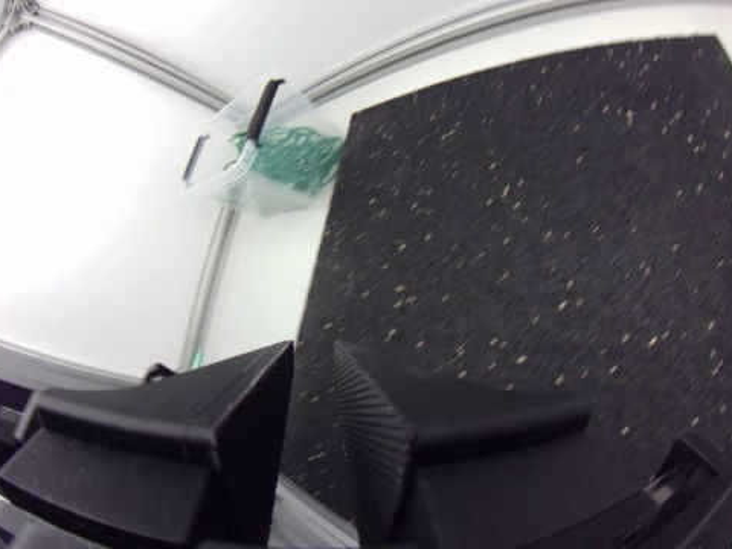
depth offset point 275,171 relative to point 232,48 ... -96 mm
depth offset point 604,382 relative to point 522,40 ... -142 mm
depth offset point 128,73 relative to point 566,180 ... 277 mm
